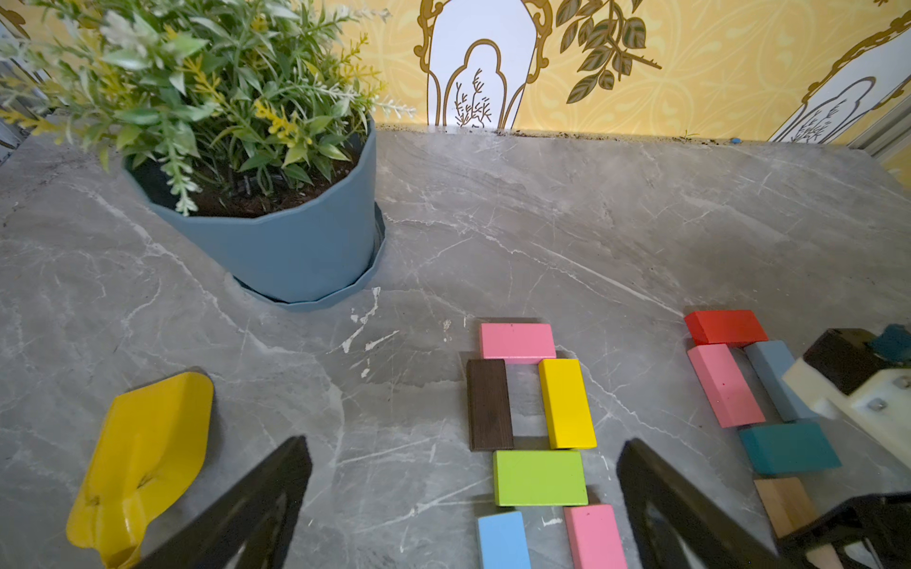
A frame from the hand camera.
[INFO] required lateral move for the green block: Right
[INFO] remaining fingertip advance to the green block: 2.7 inches
